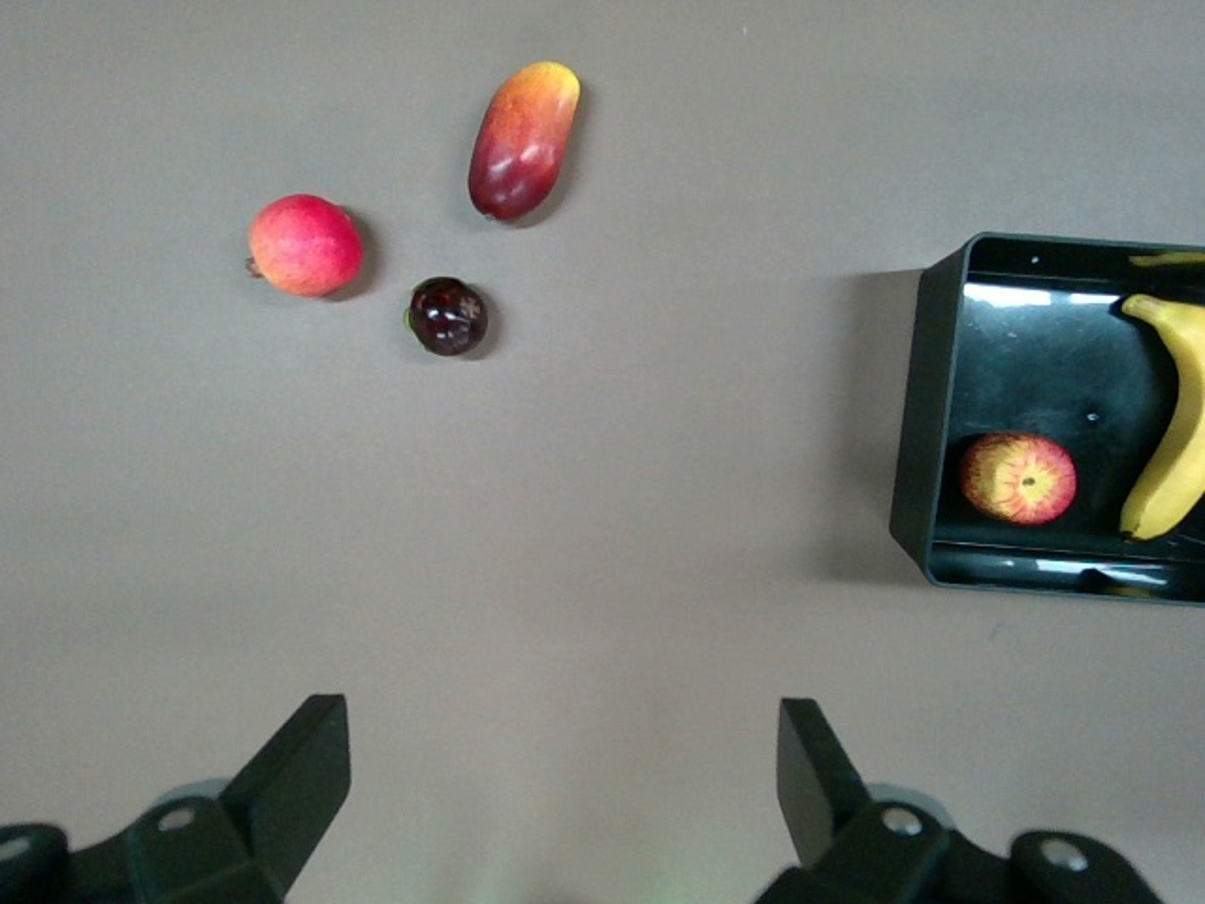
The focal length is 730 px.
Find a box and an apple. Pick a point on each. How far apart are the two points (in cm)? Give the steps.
Box: pixel (914, 454), depth ~ 55.3 cm
Apple: pixel (1017, 477), depth ~ 52.8 cm
Gap in the image plane ~ 6.8 cm
Depth gap = 55.3 - 52.8 = 2.5 cm
Distance = sqrt(gap in the image plane**2 + depth gap**2) = sqrt(6.8**2 + 2.5**2) = 7.2 cm
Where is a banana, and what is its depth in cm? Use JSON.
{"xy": [1177, 454], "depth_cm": 55.3}
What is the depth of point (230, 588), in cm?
63.9
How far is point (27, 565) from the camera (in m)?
0.644
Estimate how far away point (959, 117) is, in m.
0.561
